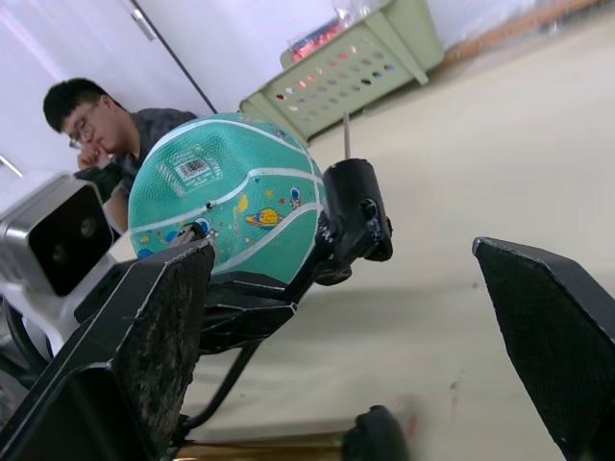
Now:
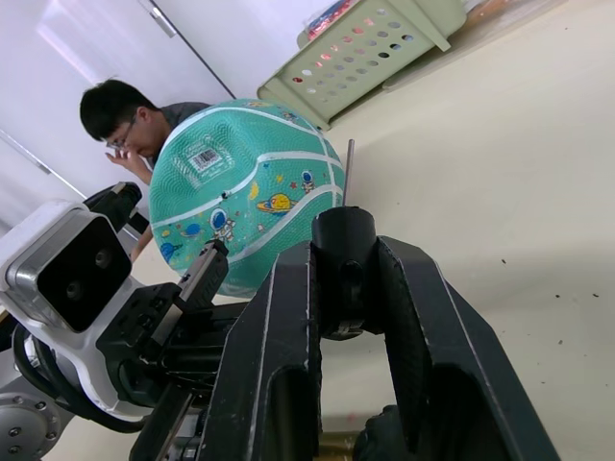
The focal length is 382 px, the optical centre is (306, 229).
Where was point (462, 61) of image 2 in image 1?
[439, 95]
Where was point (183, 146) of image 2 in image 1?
[170, 154]
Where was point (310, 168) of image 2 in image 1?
[298, 185]
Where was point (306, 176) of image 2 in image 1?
[294, 193]
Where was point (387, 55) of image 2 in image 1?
[369, 82]
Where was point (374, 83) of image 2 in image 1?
[355, 107]
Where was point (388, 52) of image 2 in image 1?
[370, 79]
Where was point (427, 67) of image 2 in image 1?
[405, 97]
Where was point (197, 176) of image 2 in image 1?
[182, 184]
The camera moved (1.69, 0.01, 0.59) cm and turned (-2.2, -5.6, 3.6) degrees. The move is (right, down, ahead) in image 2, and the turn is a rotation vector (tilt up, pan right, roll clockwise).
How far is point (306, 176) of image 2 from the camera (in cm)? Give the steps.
Match in image 1: (294, 193)
Lens distortion: small
Without the rotation = (294, 193) rotated by (2.2, 5.6, -3.6) degrees = (329, 178)
Parallax in x = 329 − 306 = 23 px
Pixels from centre = 329 − 306 = 23 px
Depth = (focal length × move right − pixels from centre × move ahead) ÷ parallax = (382 × 1.69 − 23 × 0.59) ÷ 23 = (645.58 − 13.57) ÷ 23 = 632.01 ÷ 23 = 27.5 cm
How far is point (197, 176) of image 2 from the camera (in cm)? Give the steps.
Match in image 1: (182, 184)
Lens distortion: small
Without the rotation = (182, 184) rotated by (2.2, 5.6, -3.6) degrees = (219, 177)
Parallax in x = 219 − 197 = 22 px
Pixels from centre = 219 − 306 = -87 px
Depth = (focal length × move right − pixels from centre × move ahead) ÷ parallax = (382 × 1.69 − (-87) × 0.59) ÷ 22 = (645.58 − (-51.33)) ÷ 22 = 696.91 ÷ 22 = 31.7 cm
